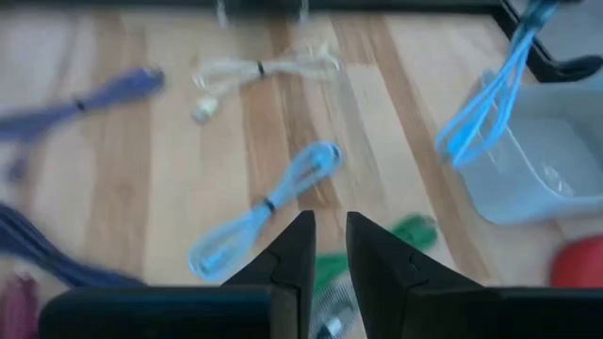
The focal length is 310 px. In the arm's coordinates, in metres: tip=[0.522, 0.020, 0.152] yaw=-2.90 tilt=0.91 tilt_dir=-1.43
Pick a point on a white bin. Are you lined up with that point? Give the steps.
White bin: at (532, 180)
Where the gripper would land if lowered vertically: (289, 298)
Offset right in the picture ≈ 0.179 m
Offset up in the picture ≈ 0.076 m
Picture right, in the arm's axes = (cos(yaw), sin(yaw)) = (cos(-2.90), sin(-2.90)) = (-0.971, -0.239)
Picture up, in the arm's axes = (-sin(yaw), cos(yaw)) = (0.239, -0.971)
Move = offset right × picture right + offset up × picture up = 0.179 × (-0.971, -0.239) + 0.076 × (0.239, -0.971) = (-0.156, -0.117) m
Target = tip + move = (0.522, 0.020) + (-0.156, -0.117) = (0.366, -0.097) m
Distance to move = √((-0.156)² + (-0.117)²) = 0.195 m
Lined up (within 0.02 m)? 0.195 ≥ 0.02, so no
